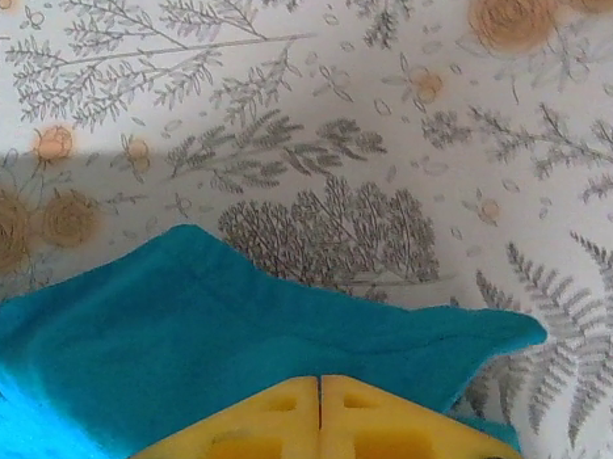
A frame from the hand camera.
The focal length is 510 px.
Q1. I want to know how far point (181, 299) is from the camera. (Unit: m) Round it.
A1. 0.24 m

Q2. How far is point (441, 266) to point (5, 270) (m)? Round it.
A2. 0.22 m

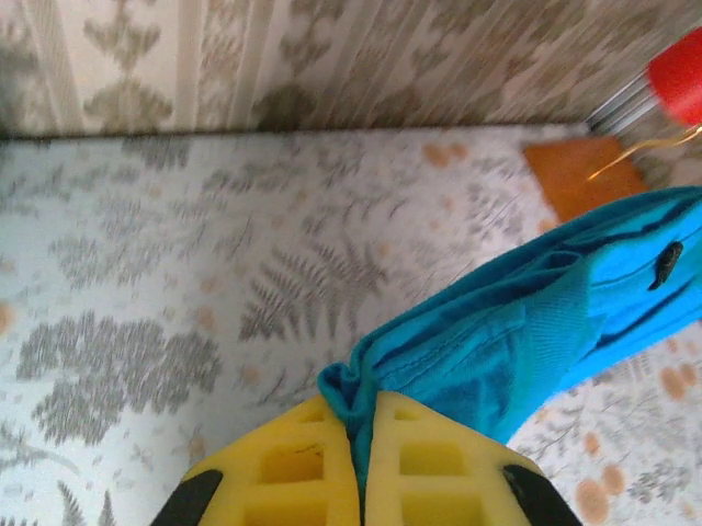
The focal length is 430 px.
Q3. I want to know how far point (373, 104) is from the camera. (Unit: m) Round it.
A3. 0.48 m

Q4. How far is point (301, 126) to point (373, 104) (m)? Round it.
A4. 0.08 m

